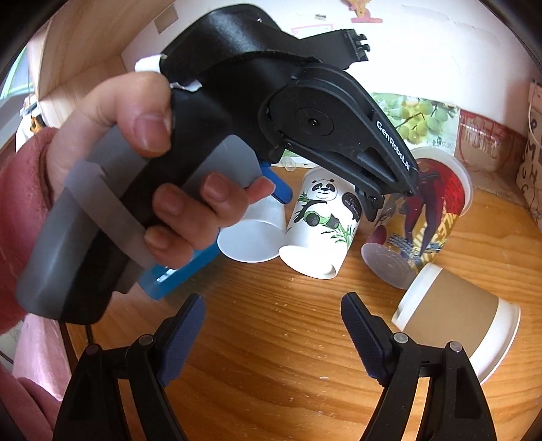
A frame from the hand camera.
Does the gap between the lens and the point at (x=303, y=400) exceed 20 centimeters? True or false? false
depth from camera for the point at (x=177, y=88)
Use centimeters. 6.2 centimeters
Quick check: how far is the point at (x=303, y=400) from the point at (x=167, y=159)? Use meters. 0.167 meters
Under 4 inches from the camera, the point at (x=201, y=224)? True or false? true
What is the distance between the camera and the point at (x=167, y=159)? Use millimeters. 65 millimeters
